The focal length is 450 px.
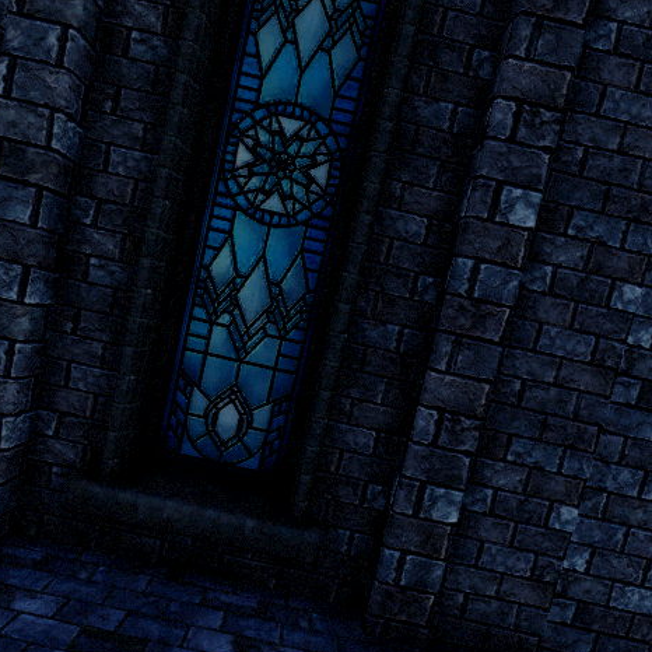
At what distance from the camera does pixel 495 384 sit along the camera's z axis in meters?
2.92

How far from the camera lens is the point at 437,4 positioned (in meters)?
3.09

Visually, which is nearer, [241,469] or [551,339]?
[551,339]

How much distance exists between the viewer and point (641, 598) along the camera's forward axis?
9.70ft

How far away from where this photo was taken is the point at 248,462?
336 cm

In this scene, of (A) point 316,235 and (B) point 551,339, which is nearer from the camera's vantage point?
(B) point 551,339

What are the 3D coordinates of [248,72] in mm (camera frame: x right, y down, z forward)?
(-559, -1798, 3320)

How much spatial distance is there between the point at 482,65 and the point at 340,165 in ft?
3.62

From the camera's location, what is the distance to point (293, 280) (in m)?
3.34

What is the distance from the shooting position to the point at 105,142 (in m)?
3.08

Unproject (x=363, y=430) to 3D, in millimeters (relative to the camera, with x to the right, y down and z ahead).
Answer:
(259, 744, 3125)

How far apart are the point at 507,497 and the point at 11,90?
4050 millimetres

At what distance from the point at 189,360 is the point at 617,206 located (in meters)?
3.07

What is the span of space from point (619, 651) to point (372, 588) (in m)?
1.76

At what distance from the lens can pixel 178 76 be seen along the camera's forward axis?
9.71 feet

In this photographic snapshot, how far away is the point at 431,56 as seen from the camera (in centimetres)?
310

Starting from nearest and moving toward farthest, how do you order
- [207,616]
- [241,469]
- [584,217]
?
[207,616]
[584,217]
[241,469]

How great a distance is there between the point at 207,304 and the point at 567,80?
2724 millimetres

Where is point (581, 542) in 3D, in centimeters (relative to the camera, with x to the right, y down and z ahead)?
(171, 146, 295)

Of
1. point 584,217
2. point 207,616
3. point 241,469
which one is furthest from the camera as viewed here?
point 241,469

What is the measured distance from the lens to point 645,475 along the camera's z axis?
2.94 m

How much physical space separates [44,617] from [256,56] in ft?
12.6
